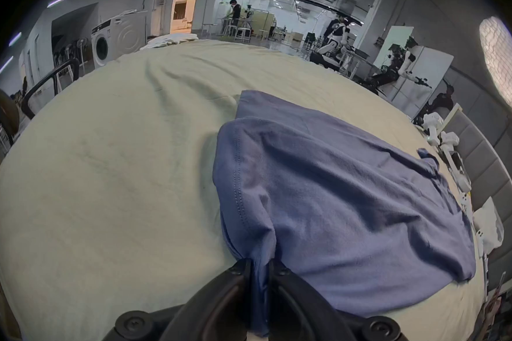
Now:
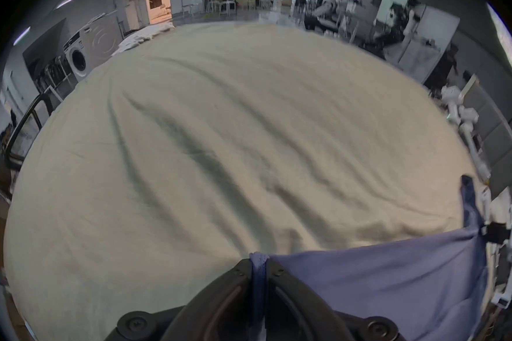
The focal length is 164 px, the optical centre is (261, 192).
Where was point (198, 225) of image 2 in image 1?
[209, 127]
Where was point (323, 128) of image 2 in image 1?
[302, 105]
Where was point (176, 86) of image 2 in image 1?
[203, 71]
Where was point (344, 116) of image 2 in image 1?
[320, 104]
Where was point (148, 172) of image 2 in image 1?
[179, 103]
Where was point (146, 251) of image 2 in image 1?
[164, 137]
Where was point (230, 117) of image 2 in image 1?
[240, 89]
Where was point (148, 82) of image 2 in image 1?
[180, 66]
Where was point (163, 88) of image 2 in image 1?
[192, 70]
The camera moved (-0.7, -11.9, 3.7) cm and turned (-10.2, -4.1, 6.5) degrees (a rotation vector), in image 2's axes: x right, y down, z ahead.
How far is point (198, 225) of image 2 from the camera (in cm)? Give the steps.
In image 1: (209, 127)
Lens distortion: too large to triangulate
Estimated depth ≈ 11.8 cm
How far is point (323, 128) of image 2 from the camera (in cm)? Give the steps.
In image 1: (302, 105)
Lens distortion: too large to triangulate
Estimated depth ≈ 17.2 cm
